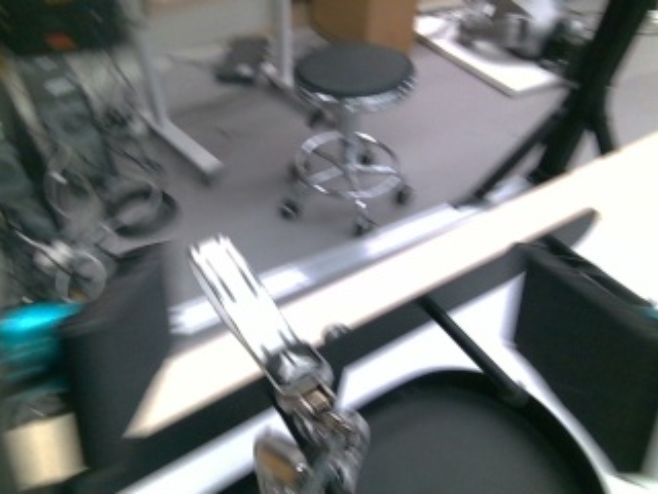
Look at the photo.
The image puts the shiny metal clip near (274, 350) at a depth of 0.13 m.
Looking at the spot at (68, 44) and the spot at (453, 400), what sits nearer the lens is the spot at (453, 400).
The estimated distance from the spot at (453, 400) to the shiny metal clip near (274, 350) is 0.24 m.
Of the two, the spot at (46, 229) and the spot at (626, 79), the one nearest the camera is the spot at (46, 229).
